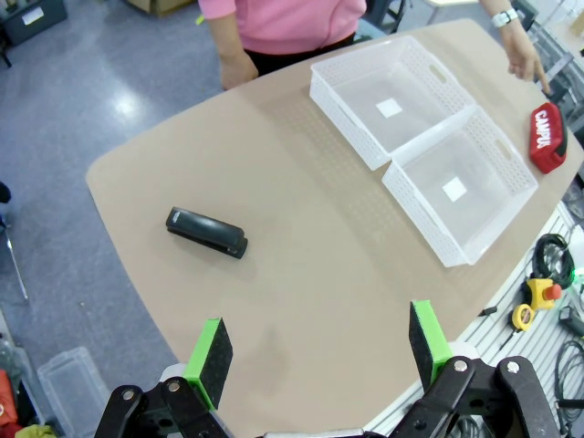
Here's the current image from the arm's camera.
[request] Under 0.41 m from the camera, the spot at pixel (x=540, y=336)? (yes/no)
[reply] No
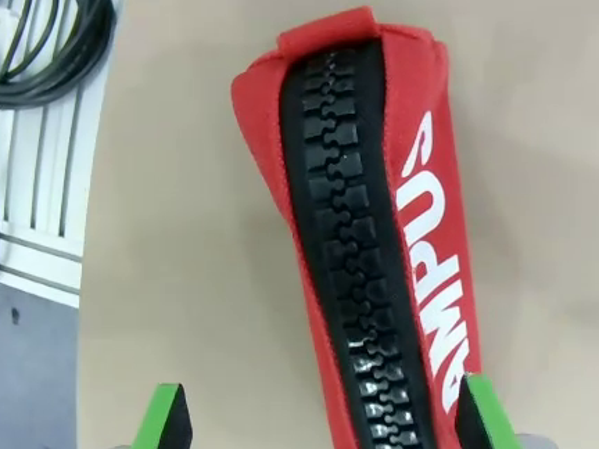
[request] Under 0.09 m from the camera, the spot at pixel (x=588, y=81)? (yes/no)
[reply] No
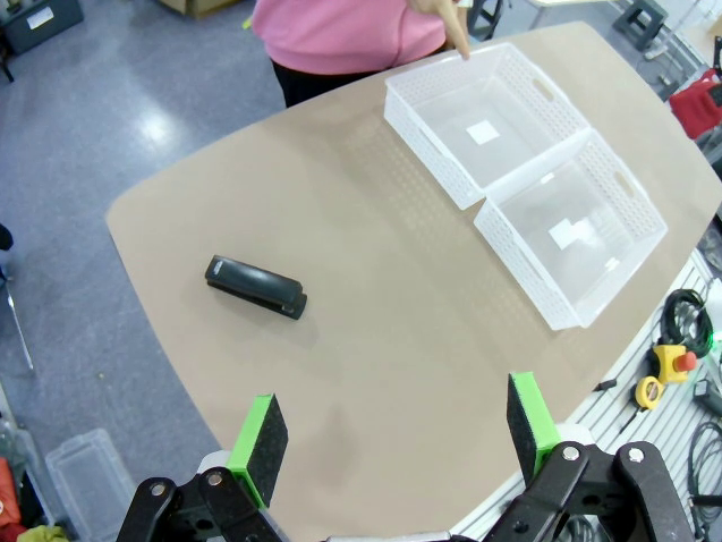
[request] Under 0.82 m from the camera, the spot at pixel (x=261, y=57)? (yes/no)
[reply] No
